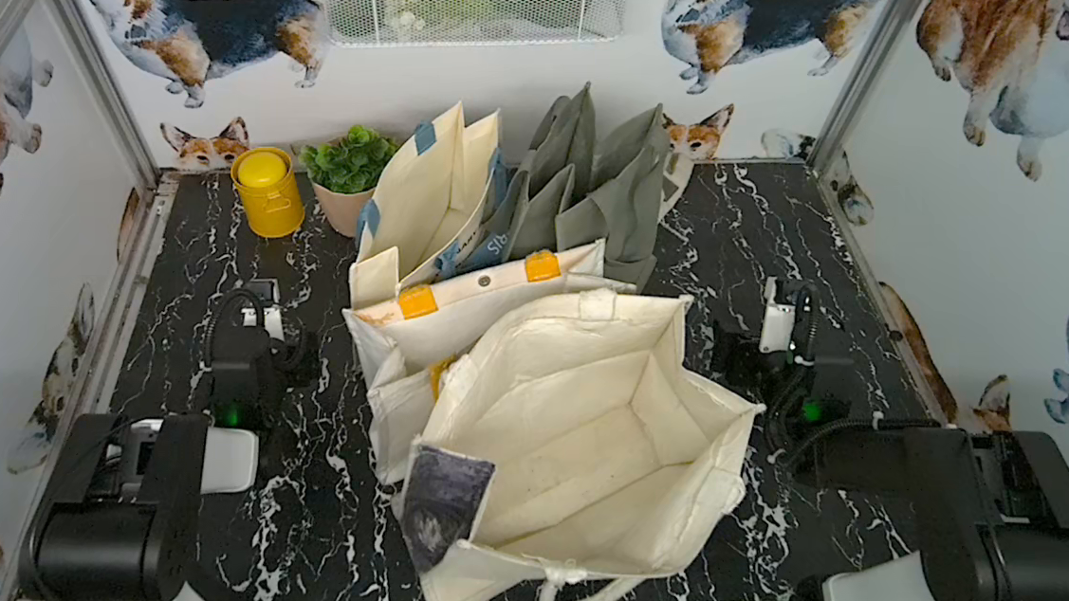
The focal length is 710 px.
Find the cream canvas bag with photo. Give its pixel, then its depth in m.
(580, 450), 0.910 m
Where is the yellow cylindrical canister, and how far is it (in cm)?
(265, 176), 107.0 cm
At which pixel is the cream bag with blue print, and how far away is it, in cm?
(440, 192), 109.4 cm
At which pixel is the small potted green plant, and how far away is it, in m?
(343, 170), 1.046 m
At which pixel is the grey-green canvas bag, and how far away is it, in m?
(614, 184), 0.821 m
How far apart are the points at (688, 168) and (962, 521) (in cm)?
84.0
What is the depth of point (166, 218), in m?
1.190
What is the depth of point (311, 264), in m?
1.117
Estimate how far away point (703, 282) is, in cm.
108.3
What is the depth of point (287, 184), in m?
1.092
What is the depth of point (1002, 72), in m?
0.880
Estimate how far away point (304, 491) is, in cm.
88.6
